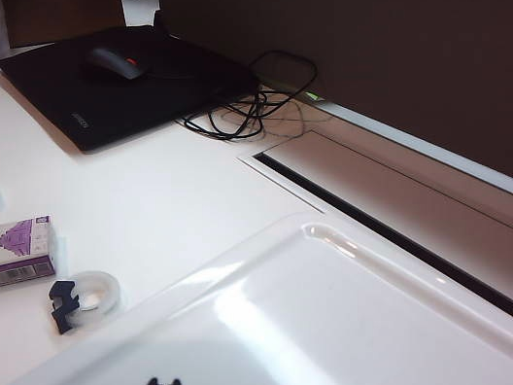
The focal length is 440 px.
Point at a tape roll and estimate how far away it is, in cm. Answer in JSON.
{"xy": [97, 288], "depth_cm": 33.8}
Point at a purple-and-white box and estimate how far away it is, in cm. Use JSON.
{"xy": [13, 252], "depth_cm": 35.3}
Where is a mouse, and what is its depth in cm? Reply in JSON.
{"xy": [129, 66], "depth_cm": 62.4}
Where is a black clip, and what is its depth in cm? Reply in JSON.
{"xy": [60, 291], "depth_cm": 33.4}
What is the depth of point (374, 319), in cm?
30.9
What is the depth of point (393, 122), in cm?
46.5
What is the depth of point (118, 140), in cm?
53.6
